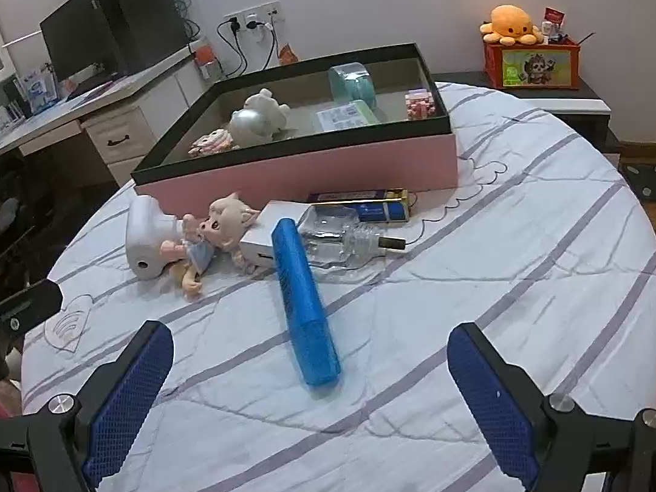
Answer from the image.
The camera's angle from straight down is 49 degrees.
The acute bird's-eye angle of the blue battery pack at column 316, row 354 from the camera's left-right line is 78 degrees.
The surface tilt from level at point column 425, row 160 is 87 degrees.
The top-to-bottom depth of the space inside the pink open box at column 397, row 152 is 50 millimetres.
